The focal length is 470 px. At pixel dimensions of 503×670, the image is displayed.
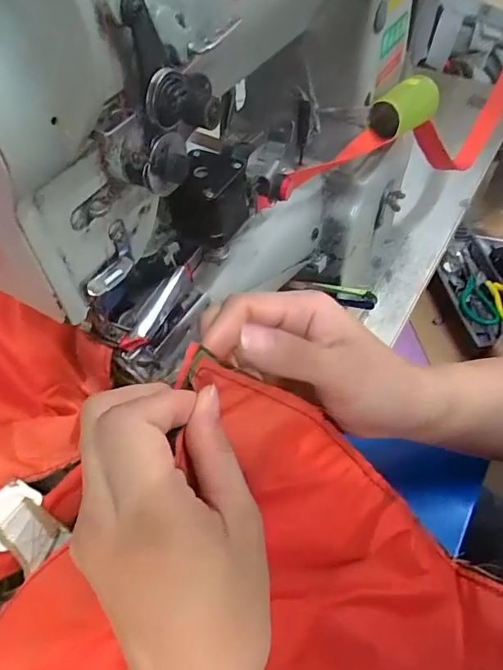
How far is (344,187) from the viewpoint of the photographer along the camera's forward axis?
1.498 feet

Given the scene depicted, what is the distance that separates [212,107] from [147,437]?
134 millimetres

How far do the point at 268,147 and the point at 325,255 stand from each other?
0.176 meters

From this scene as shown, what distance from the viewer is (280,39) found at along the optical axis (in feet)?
1.045

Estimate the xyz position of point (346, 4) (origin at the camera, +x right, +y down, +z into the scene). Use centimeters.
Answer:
(7.2, -25.1, 35.9)

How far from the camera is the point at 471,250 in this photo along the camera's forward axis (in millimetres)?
930

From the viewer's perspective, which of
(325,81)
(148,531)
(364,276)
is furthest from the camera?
(364,276)

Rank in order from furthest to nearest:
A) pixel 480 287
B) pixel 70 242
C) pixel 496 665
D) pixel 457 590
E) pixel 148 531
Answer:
pixel 480 287, pixel 457 590, pixel 496 665, pixel 70 242, pixel 148 531

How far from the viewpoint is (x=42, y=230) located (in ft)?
0.673

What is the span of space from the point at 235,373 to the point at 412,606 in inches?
8.72

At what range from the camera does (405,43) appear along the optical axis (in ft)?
1.419

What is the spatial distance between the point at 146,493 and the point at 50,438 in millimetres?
202

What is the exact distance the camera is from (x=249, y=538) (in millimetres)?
191

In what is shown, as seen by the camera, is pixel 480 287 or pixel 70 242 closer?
pixel 70 242

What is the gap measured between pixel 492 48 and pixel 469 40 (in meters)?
0.074

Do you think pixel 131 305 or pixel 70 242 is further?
pixel 131 305

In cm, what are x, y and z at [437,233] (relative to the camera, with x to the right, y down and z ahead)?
(25.9, -14.2, 65.8)

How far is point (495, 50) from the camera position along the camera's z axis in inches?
45.62

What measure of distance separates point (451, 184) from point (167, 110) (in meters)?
0.596

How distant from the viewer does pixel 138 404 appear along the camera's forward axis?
0.587ft

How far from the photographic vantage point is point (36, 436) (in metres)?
0.330

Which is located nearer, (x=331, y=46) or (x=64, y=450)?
(x=64, y=450)

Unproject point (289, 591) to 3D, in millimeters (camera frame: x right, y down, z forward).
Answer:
(25, 167, 308)
